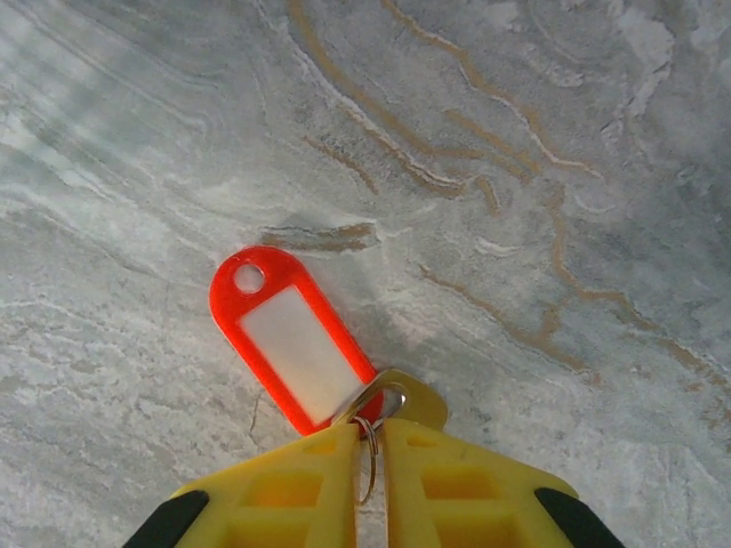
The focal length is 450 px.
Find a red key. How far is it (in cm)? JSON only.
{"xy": [291, 340], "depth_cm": 9.7}
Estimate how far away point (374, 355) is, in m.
0.099
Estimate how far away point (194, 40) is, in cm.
8.7
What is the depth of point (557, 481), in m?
0.066
